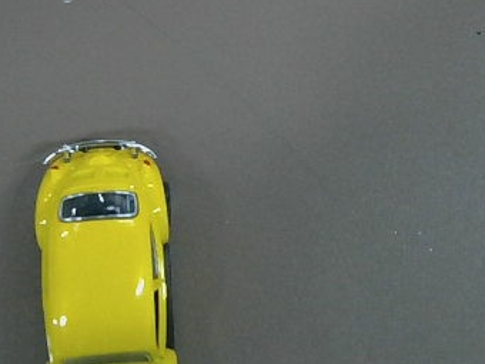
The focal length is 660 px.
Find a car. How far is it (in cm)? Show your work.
Pixel: (103, 207)
Endpoints: (43, 303), (171, 298)
Span in pixels = sqrt((171 - 43)^2 + (303 - 298)^2) = 128 px
Real span: about 4.1 cm
Depth = focal length * real span / span in pixels = 660 * 4.1 / 128 = 21.1 cm
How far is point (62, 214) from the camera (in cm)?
21.4
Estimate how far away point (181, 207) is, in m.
0.249
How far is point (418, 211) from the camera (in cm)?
25.5
